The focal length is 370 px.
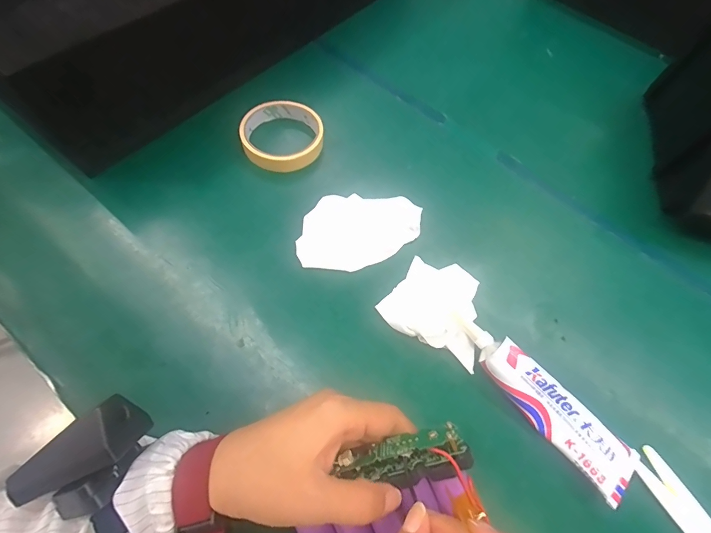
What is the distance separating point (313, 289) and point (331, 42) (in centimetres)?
36.3

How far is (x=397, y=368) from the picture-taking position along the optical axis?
30.8cm

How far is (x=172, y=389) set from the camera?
0.282 meters

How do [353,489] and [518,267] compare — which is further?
[518,267]

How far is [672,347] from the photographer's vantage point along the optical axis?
0.334 m

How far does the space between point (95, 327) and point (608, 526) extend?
0.423 m

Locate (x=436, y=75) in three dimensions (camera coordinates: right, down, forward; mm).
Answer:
(106, -252, 484)

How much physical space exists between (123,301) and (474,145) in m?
0.398

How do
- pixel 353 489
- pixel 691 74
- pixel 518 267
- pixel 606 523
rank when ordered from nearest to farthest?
1. pixel 353 489
2. pixel 606 523
3. pixel 518 267
4. pixel 691 74

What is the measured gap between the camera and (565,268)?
366mm

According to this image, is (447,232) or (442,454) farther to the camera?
(447,232)

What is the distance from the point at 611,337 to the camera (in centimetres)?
33.5

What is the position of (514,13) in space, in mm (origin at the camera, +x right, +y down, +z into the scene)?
(244, -390, 567)

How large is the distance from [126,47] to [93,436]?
31.1 centimetres

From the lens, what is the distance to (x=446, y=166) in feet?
1.376

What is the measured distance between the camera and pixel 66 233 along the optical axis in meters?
0.344

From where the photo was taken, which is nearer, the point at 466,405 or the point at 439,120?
the point at 466,405

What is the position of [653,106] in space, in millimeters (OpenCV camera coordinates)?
(377, -202, 465)

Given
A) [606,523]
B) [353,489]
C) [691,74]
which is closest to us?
[353,489]

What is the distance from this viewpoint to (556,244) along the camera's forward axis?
378 mm

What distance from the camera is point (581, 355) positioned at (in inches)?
12.90

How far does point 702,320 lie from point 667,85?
303 mm

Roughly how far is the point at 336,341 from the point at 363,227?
0.376ft
